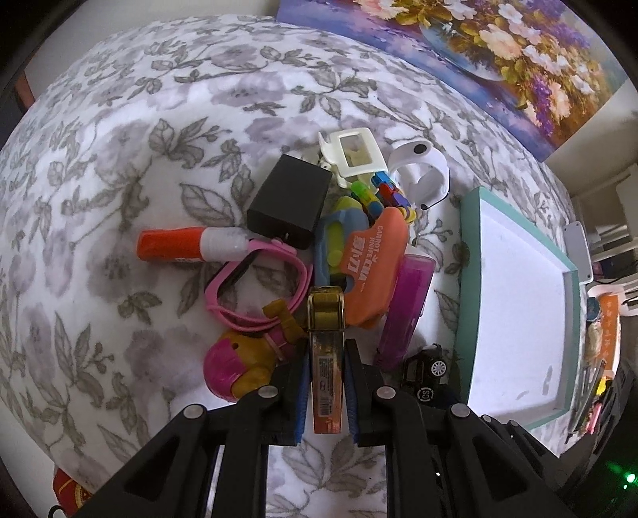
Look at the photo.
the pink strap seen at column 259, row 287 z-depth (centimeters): 15.1
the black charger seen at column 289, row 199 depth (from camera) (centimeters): 13.7
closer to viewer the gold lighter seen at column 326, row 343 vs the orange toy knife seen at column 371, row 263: gold lighter
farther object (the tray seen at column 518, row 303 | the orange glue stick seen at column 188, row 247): tray
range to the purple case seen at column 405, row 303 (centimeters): 13.1
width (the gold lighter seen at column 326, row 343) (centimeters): 1.4
